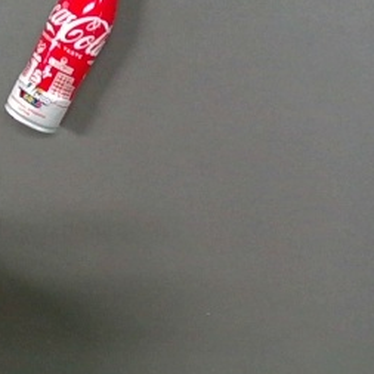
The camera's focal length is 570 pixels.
the bottle at [70, 31] depth (centimeters)	48.9
point [9, 323] observed depth (centimeters)	62.0
point [132, 204] range from camera (centimeters)	57.6
point [271, 241] ↔ the bottle at [70, 31] distance (centimeters)	27.7
